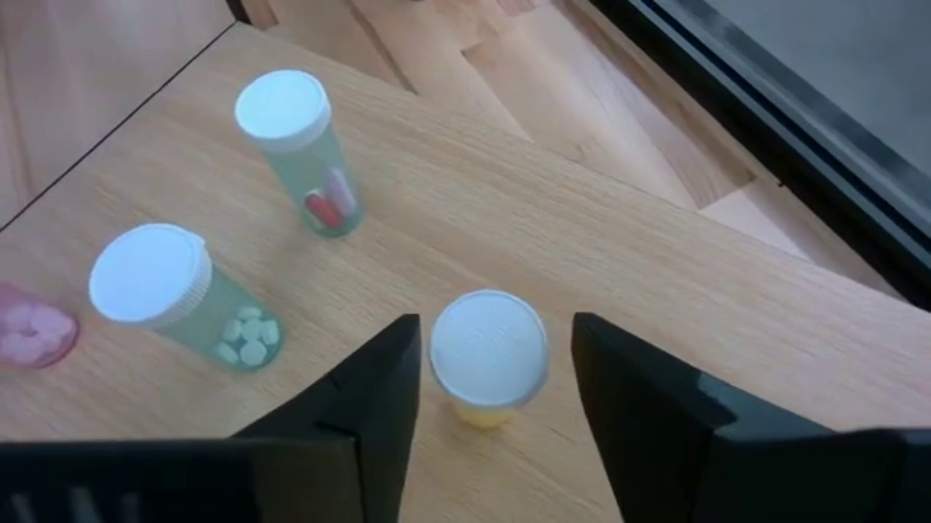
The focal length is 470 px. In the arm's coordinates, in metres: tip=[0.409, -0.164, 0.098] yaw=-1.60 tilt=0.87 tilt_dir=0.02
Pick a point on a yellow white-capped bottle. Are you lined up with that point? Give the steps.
Yellow white-capped bottle: pixel (489, 356)
Where the gripper would land if lowered straight down: (507, 335)
Gap right in the image ≈ -0.005 m
Gap up in the image ≈ -0.007 m
Image right, in the arm's axes = (cos(yaw), sin(yaw)) = (cos(-1.60), sin(-1.60)) = (-0.029, -1.000)
Image up, in the arm's axes = (-sin(yaw), cos(yaw)) = (1.000, -0.029)
Move = gap right · image right + gap up · image up = -0.005 · (-0.029, -1.000) + (-0.007) · (1.000, -0.029) = (-0.007, 0.005) m
Goal = tip + move = (0.409, -0.164) + (-0.007, 0.005) = (0.402, -0.159) m
Length of the move = √((-0.007)² + 0.005²) = 0.009 m
Lined up (within 0.02 m)? 0.009 < 0.02, so yes
